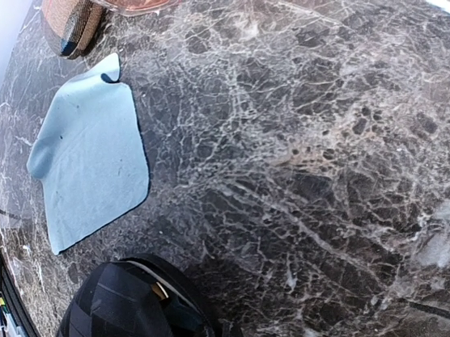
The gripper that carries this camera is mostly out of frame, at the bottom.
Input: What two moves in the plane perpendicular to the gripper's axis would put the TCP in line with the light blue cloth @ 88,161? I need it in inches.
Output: 3.3in to the left; 1.3in up
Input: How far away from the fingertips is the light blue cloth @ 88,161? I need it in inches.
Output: 5.3in
